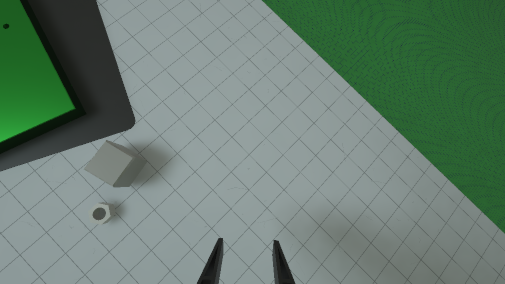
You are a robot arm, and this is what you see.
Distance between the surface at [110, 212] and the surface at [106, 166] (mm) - 43mm
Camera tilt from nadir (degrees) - 13°
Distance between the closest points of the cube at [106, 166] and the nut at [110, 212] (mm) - 19mm
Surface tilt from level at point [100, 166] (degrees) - 0°
